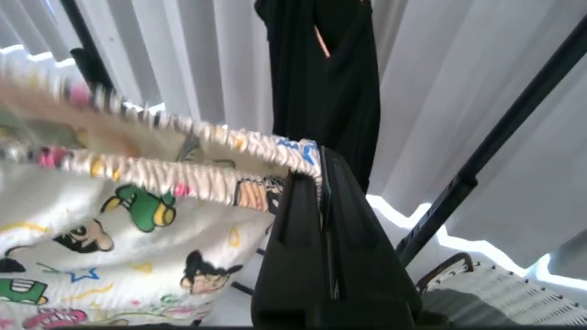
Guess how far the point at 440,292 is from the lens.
Maybe 796 mm.

